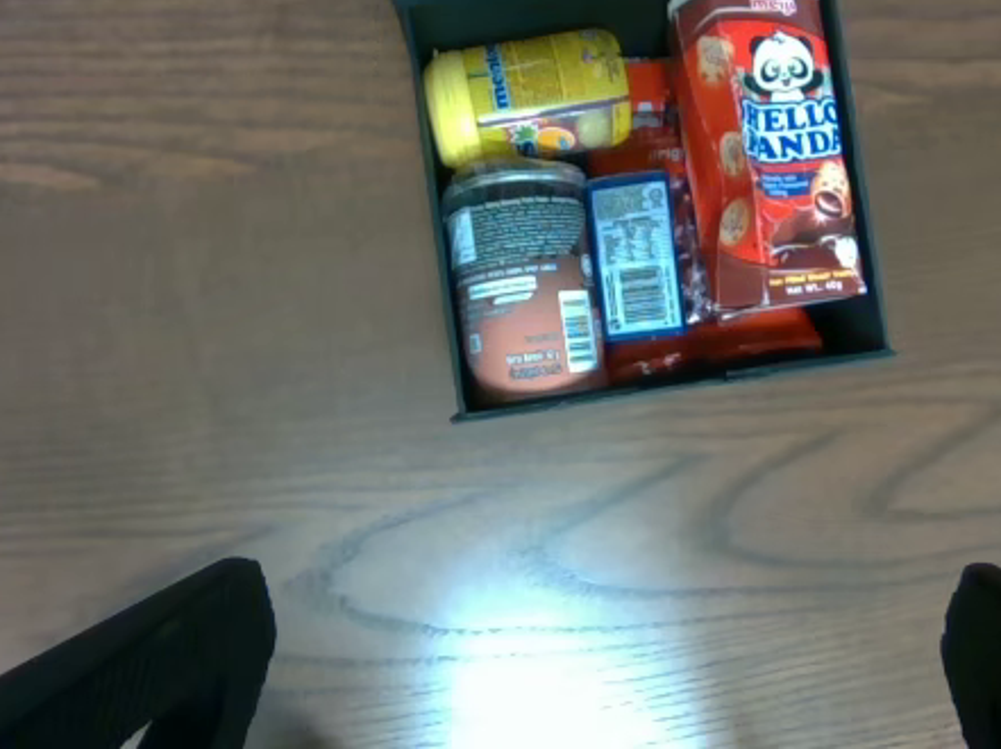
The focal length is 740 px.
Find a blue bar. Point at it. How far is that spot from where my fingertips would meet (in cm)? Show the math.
Where the fingertips would meet: at (594, 601), depth ≈ 9.5 cm
Blue bar: at (634, 255), depth ≈ 34.0 cm
Ahead = object depth − fingertip depth = 34.0 − 9.5 = 24.5 cm
Right of the fingertips ≈ 1.6 cm
Down from the fingertips ≈ -7.3 cm
Total distance = √(ahead² + right² + down²) = √(24.5² + 1.6² + (-7.3)²) = 25.6 cm
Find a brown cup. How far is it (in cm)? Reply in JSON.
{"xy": [518, 273], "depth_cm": 32.0}
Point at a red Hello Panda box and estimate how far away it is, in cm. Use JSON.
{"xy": [766, 148], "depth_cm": 32.1}
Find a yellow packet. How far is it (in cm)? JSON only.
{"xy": [525, 89], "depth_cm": 33.1}
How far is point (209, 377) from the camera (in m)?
0.369
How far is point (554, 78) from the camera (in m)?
0.332
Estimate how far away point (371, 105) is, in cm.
38.4
